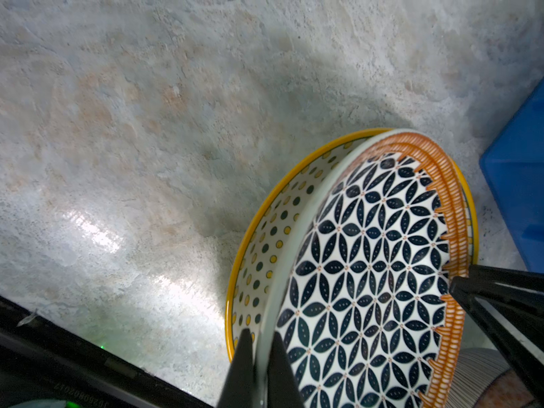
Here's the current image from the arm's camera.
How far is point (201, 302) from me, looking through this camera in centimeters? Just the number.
15.4
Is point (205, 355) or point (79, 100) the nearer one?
point (79, 100)
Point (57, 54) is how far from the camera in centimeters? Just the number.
10.8
